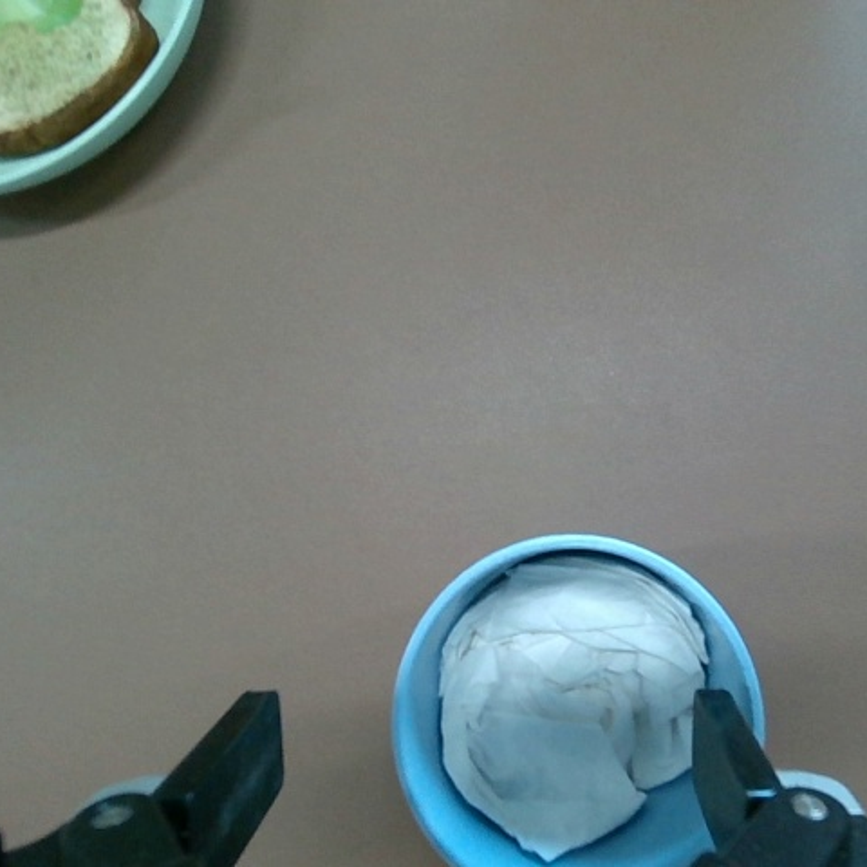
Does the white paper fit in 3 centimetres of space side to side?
No.
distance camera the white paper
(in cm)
16.7 centimetres.
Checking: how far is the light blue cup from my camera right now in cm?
16.0 centimetres.
